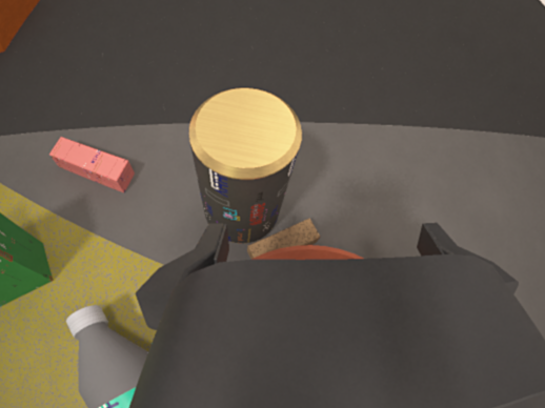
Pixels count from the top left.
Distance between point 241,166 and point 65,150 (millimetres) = 211 millimeters
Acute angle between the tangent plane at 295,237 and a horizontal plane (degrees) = 0 degrees
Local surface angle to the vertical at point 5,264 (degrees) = 0 degrees
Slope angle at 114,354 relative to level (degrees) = 44 degrees
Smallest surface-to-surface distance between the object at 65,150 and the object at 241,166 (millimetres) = 77 millimeters
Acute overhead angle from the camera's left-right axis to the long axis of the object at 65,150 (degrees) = 17 degrees
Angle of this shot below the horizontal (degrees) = 65 degrees
